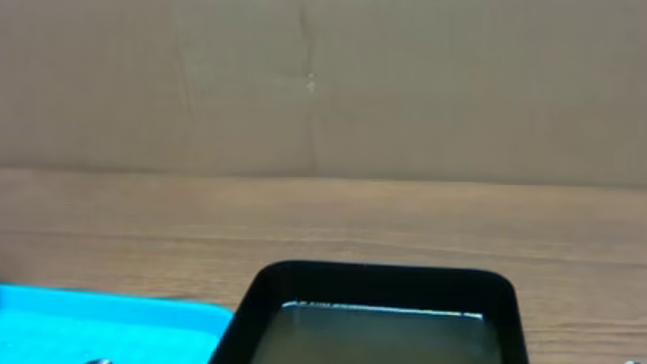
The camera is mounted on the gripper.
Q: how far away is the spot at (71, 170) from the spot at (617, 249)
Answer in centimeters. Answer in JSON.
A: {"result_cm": 66.4}
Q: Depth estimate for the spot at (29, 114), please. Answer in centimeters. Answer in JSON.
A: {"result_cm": 69.6}
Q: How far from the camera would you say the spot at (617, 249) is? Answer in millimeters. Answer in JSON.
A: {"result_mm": 451}
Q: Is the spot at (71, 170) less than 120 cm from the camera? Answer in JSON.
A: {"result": true}
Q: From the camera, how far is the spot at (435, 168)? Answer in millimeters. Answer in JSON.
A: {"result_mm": 609}
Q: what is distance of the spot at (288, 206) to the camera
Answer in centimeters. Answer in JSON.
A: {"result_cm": 57.3}
